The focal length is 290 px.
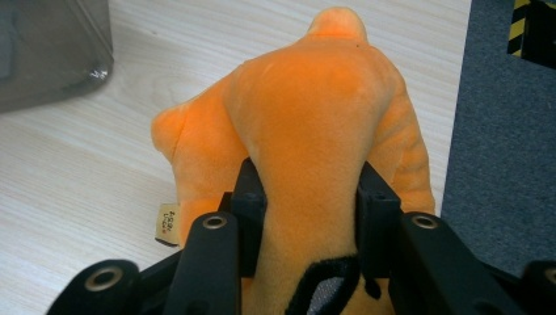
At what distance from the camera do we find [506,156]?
0.927 metres

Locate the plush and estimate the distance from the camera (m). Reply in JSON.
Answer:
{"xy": [315, 99], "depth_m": 0.076}

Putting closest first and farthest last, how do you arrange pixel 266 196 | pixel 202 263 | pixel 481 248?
pixel 202 263 < pixel 266 196 < pixel 481 248

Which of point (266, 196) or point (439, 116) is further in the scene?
point (439, 116)

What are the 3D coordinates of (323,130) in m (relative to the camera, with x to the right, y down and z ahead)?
(0.012, -0.007, 0.075)

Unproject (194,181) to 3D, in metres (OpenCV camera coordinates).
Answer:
(-0.028, 0.008, 0.098)

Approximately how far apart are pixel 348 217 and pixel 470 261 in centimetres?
2.7

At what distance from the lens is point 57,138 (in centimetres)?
19.8

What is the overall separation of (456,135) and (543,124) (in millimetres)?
324

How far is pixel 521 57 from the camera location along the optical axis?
1.078 meters

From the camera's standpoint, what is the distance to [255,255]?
0.075 m

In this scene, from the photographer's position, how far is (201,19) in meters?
0.244

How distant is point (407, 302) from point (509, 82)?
1.304 metres

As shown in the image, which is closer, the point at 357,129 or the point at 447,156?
the point at 357,129

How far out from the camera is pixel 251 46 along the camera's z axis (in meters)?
0.235

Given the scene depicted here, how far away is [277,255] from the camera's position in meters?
0.072

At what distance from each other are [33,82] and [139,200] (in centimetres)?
12.8

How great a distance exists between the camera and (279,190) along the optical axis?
75 millimetres
